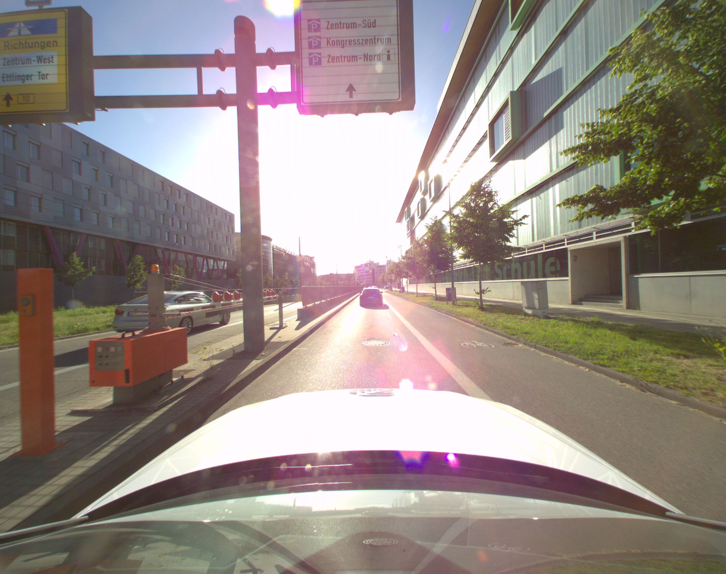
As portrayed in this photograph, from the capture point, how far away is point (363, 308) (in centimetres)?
1882

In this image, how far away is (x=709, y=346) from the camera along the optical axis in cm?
458

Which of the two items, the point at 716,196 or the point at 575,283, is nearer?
the point at 716,196

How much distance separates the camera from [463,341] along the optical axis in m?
7.38

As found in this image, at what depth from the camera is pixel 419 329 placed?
30.8 ft

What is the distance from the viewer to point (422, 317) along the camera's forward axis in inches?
498

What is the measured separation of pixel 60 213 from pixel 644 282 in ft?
218

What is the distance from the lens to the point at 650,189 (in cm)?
484

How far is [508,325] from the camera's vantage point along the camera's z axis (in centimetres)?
882

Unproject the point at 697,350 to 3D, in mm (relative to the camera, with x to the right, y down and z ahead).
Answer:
(6266, 1211, 5160)

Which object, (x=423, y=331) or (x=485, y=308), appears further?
(x=485, y=308)

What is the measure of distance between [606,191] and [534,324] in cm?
475

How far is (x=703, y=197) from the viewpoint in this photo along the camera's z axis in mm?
4672

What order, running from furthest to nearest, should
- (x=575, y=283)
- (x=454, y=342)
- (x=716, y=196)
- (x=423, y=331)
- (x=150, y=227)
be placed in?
(x=150, y=227) → (x=575, y=283) → (x=423, y=331) → (x=454, y=342) → (x=716, y=196)

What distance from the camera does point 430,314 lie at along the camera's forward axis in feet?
46.4

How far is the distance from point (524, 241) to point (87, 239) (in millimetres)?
64722

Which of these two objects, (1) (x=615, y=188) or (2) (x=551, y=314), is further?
(2) (x=551, y=314)

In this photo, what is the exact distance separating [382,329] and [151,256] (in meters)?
69.7

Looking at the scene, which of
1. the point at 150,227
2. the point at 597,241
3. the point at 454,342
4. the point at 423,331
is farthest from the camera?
the point at 150,227

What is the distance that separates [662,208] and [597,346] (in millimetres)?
2775

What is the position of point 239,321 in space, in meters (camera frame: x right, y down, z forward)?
(-6.18, 1.70, 13.09)

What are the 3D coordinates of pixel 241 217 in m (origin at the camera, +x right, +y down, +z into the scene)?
(-2.91, -1.53, 6.21)

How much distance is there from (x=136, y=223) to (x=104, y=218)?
6675mm
